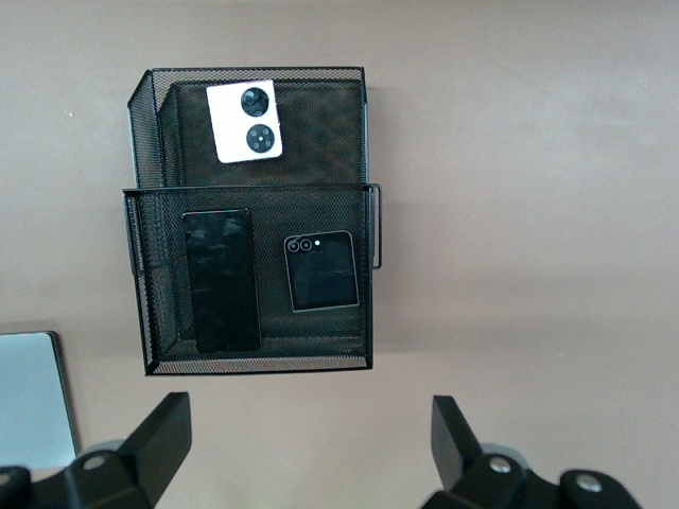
sensor-to-spot at pixel (626, 33) distance:
53.2 cm
the spot at pixel (99, 188) observed depth:
54.9 cm
Euclidean the spot at pixel (661, 355)–the spot at pixel (593, 331):
11.7 cm
depth reading for the spot at pixel (593, 331):
60.6 cm
